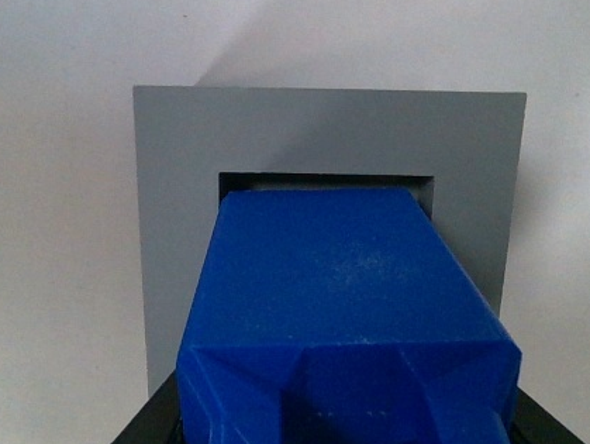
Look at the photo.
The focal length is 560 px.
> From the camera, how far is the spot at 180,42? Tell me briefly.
The depth is 207 mm.
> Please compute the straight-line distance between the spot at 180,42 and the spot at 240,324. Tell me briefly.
Straight line: 159 mm.
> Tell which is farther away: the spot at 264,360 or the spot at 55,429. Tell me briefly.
Probably the spot at 55,429.
